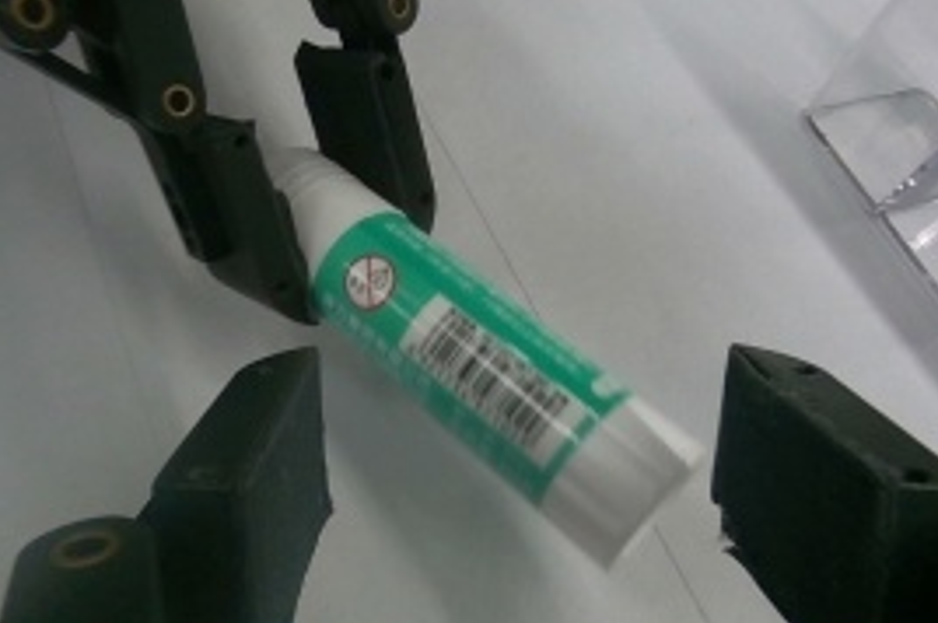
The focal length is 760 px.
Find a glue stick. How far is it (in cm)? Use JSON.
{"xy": [586, 449], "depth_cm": 11.6}
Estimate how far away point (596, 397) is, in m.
0.119
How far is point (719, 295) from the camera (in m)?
0.201
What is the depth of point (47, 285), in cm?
16.8
